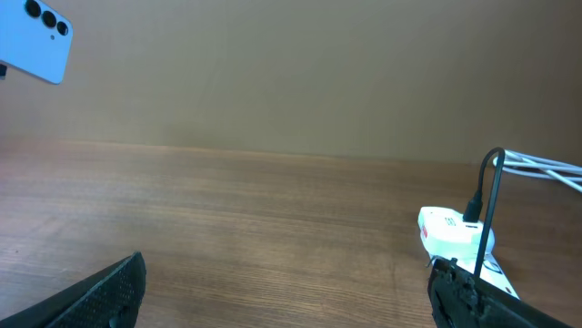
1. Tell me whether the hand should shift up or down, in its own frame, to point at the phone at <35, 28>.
up
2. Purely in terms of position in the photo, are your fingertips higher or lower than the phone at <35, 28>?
lower
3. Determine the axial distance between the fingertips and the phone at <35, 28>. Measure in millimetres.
184
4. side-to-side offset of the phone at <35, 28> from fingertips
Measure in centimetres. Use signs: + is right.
-20.3
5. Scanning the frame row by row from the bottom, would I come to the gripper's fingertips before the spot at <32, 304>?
no
